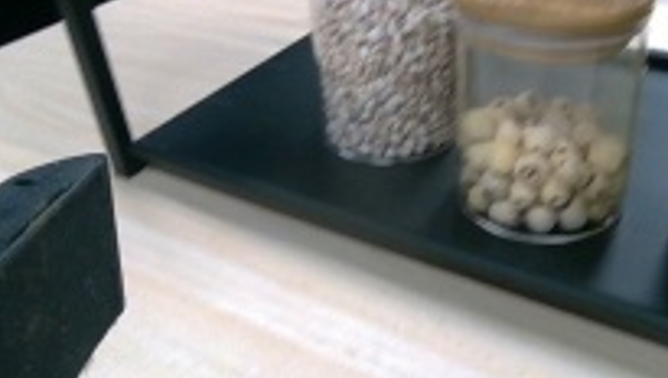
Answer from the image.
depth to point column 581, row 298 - 10.2 inches
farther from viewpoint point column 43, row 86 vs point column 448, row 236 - point column 43, row 86
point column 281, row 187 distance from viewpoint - 13.2 inches
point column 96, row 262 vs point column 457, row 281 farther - point column 457, row 281
